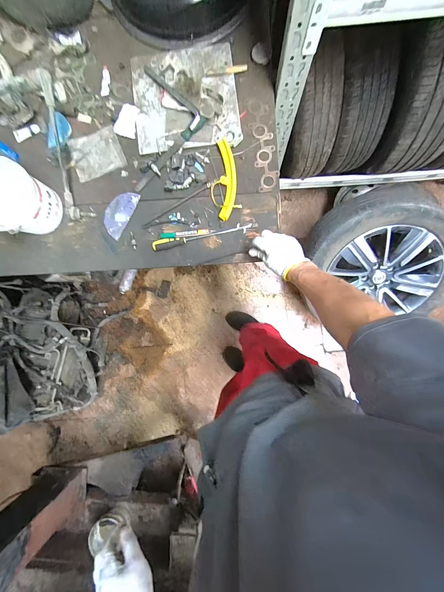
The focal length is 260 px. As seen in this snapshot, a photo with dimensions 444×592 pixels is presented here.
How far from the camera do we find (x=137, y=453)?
109.1 cm

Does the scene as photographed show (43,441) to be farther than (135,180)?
Yes

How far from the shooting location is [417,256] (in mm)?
1032

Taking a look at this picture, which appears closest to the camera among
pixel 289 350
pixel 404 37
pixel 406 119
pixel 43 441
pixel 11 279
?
pixel 289 350

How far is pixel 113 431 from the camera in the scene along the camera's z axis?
1.378m

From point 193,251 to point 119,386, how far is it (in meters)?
1.040

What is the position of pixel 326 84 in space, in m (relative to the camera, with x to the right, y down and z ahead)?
(0.343, -0.695, 0.845)

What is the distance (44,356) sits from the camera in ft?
3.470

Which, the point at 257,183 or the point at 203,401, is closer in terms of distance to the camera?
the point at 257,183

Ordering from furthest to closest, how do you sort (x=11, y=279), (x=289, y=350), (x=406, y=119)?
(x=11, y=279)
(x=406, y=119)
(x=289, y=350)

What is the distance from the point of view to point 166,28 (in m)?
0.712

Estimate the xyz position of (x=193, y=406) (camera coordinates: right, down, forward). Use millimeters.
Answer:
(-151, 591, 1380)

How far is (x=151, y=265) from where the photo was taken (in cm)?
74.6

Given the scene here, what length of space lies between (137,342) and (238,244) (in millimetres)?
961

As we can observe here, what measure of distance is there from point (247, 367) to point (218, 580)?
1.621 ft

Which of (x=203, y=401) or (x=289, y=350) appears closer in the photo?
(x=289, y=350)

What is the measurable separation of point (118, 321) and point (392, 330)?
4.444ft

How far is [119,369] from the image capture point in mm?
1421

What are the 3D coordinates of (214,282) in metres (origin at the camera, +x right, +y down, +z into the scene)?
(-0.040, -0.075, 1.452)

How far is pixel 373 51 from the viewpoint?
2.642 feet

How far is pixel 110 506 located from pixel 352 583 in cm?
117.7

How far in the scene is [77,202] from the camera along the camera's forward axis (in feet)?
2.348

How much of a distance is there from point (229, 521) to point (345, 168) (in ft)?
4.277
